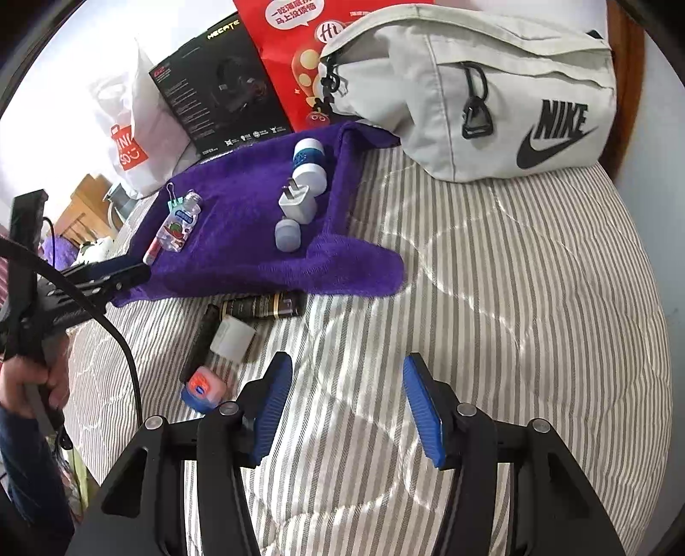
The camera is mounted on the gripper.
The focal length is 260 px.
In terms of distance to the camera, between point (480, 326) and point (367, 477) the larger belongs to point (480, 326).
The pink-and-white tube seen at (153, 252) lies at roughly 12 in from the camera.
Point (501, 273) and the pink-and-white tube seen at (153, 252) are 16 in apart.
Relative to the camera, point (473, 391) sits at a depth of 6 in.
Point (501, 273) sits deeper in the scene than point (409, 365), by 3 in.
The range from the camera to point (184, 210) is 11 in.
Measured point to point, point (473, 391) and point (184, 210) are 15 in apart.
